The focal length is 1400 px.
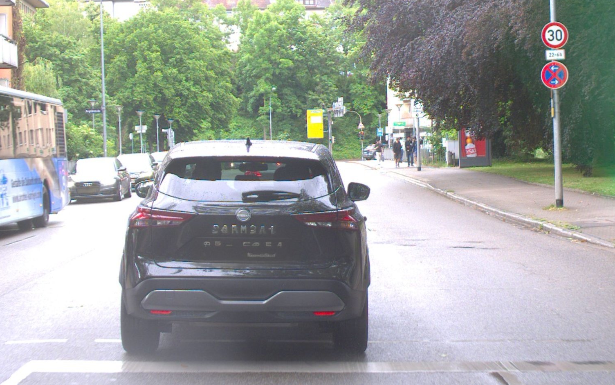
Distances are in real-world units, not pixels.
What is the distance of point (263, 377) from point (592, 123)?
37702mm

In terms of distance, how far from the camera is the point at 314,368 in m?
9.86

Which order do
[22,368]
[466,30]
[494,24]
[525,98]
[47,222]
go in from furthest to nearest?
1. [525,98]
2. [466,30]
3. [494,24]
4. [47,222]
5. [22,368]

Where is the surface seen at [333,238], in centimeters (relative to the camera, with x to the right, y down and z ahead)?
(18, 31, 950)

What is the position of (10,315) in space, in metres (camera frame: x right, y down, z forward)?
(-2.82, 1.16, 13.37)

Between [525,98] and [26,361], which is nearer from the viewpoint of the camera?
[26,361]

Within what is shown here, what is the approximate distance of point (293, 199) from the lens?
9.53m

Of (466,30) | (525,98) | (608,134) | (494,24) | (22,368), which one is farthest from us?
(525,98)

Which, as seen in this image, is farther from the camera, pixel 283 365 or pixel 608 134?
pixel 608 134

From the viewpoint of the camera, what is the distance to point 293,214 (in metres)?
9.48

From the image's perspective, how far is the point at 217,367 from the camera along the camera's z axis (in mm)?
9925

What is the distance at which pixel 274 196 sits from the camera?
954 centimetres

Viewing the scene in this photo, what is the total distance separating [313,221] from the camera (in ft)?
31.0

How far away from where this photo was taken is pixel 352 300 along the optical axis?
31.3ft

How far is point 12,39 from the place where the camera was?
57.6 m

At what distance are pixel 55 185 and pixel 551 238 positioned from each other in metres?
11.8

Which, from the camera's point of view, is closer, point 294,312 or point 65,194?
point 294,312

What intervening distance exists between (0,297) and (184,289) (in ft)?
20.3

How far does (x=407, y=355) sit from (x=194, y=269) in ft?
6.58

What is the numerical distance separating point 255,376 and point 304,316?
0.54m

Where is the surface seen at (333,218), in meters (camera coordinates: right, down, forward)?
(0.18, 0.18, 9.52)

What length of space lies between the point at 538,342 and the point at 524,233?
1437 centimetres

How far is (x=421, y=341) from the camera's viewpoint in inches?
449
